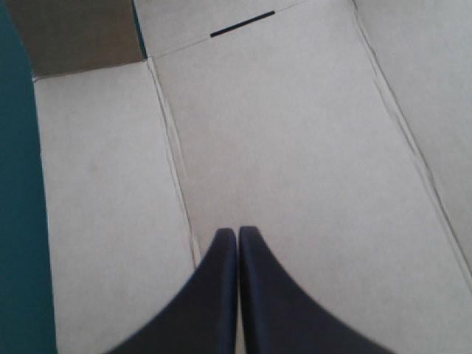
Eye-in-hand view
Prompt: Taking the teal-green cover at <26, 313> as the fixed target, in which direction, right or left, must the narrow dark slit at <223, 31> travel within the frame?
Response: left

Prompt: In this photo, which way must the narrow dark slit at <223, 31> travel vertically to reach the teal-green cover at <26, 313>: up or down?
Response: down

